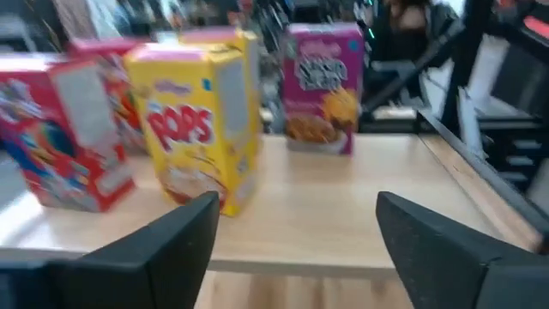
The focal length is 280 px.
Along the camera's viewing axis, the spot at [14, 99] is 19.6 centimeters out.
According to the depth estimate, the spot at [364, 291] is 32.2 centimeters from the camera.
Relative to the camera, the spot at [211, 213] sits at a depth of 9.5 centimeters.
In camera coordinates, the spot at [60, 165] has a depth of 21.9 centimeters.
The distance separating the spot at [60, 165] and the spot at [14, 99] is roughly 5.4 centimeters.
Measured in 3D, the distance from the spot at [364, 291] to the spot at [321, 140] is 18.4 centimeters.
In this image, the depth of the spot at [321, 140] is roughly 30.0 centimeters.
